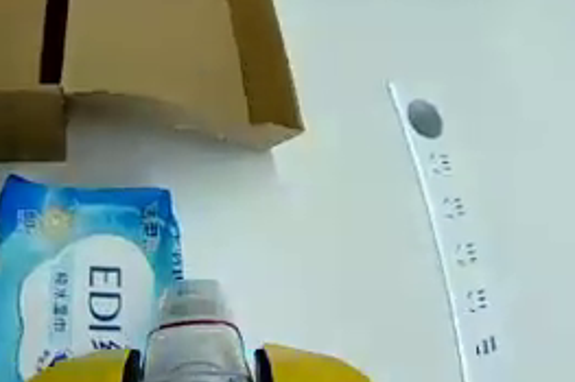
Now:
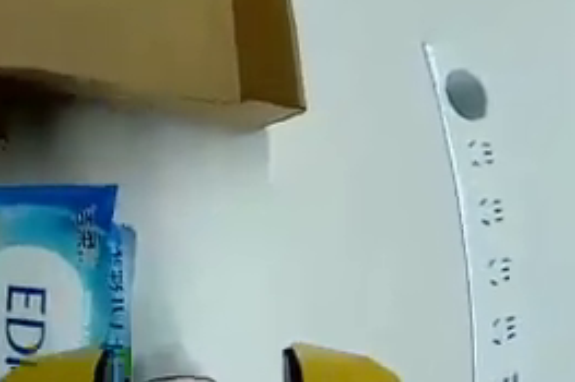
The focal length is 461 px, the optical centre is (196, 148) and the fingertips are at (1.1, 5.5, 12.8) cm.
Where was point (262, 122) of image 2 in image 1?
[269, 143]
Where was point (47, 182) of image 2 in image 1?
[115, 185]
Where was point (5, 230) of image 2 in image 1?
[84, 224]
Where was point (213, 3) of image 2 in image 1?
[224, 45]
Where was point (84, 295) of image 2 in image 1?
[151, 272]
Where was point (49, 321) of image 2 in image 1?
[124, 293]
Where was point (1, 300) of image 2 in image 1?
[84, 278]
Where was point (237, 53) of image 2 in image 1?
[244, 87]
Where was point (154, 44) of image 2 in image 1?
[189, 81]
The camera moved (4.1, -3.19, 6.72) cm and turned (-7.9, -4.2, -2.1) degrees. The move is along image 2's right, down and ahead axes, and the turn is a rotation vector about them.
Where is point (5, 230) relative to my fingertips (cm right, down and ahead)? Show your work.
Match in image 1: (84, 224)
Lens distortion: too large to triangulate
Estimated depth: about 19.2 cm
Right of the camera: about -8.6 cm
Down from the camera: about 3.7 cm
Offset = (right, down, depth) - fingertips = (-8.6, 3.7, 19.2) - (1.1, 5.5, 12.8) = (-9.7, -1.8, 6.4) cm
If I closed now, would that point be between the fingertips? no
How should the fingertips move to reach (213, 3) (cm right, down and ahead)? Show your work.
Match in image 1: (224, 45)
Lens distortion: small
With the camera's turn undone = (224, 45) rotated by (7.9, 4.2, 2.1) degrees = (265, -24)
Shift in x = 265 - 213 = 52 px
Pixels from centre = 265 - 196 = 69 px
Depth = (focal length * move right - pixels from centre * move ahead) / shift = (461 * 4.1 - 69 * 6.72) / 52 = (1890.1 - 463.68) / 52 = 1426.42 / 52 = 27.4 cm
Right of the camera: about 1.0 cm
Down from the camera: about -9.0 cm
Offset = (right, down, depth) - fingertips = (1.0, -9.0, 27.4) - (1.1, 5.5, 12.8) = (-0.1, -14.5, 14.6) cm
If I closed now, would that point be between the fingertips? no
